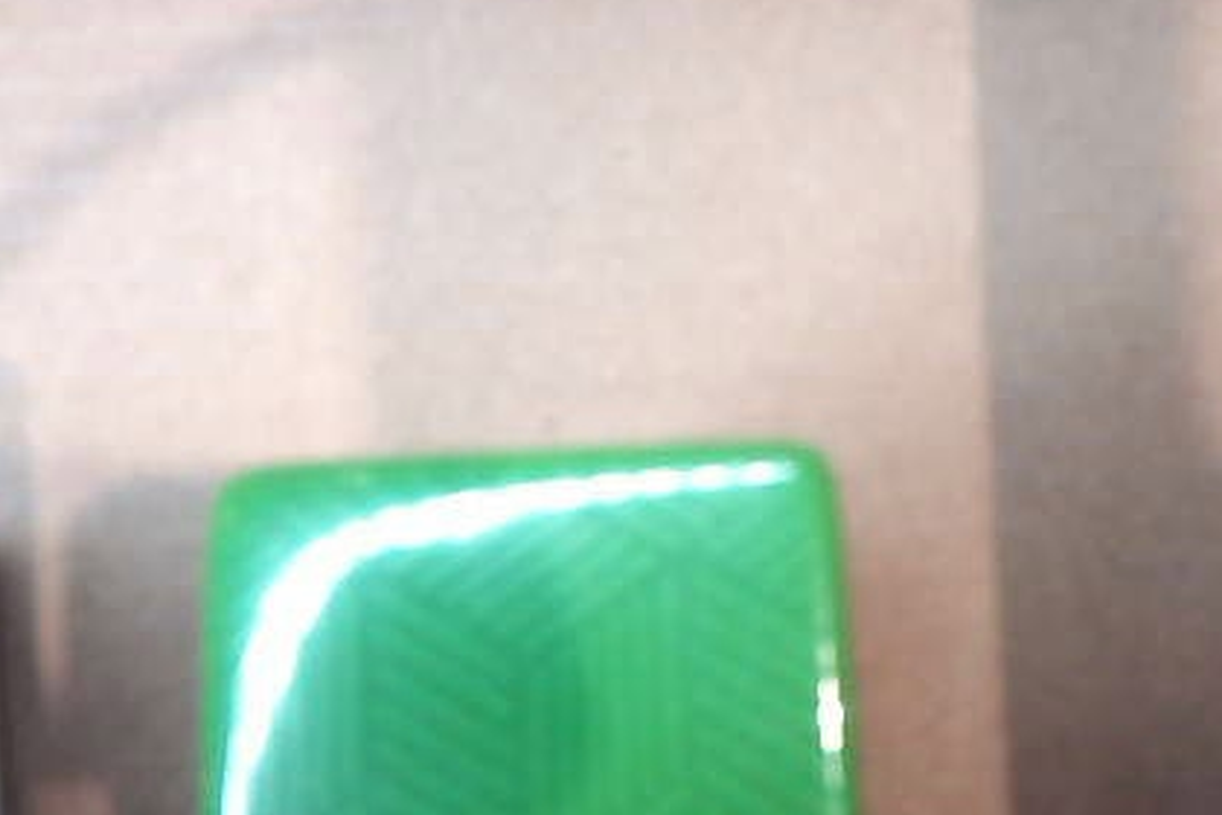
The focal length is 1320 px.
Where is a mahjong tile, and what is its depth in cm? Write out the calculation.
Location: (539, 798)
Edge pixels: (205, 793), (853, 793)
Span in pixels = 853 - 205 = 648 px
Actual span ~ 3.0 cm
Depth = focal length * actual span / span in pixels = 1320 * 3.0 / 648 = 6.1 cm
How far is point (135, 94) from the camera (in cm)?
10.3
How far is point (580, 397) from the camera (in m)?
0.107
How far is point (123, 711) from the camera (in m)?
0.108
